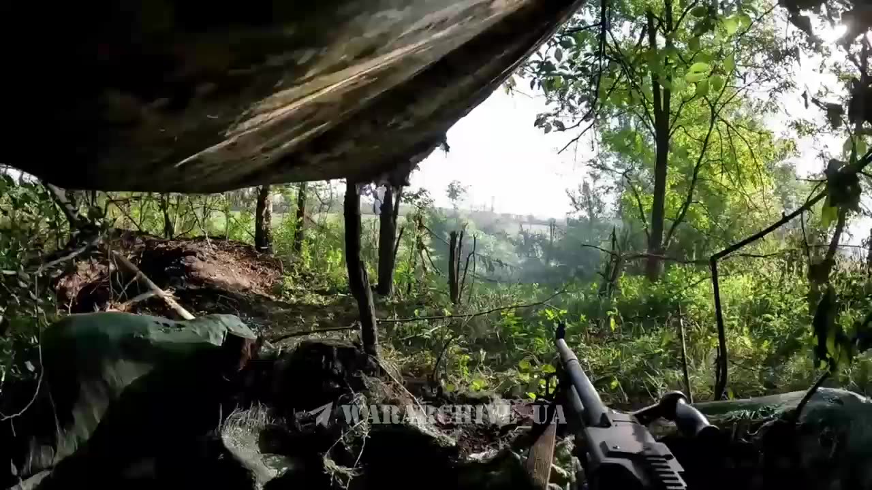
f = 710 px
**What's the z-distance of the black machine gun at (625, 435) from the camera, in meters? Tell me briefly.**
The black machine gun at (625, 435) sits about 1.05 m away.

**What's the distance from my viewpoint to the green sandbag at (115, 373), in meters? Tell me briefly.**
Roughly 1.80 m.

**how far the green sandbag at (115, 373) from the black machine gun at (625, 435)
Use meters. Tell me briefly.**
Somewhere around 1.33 m.

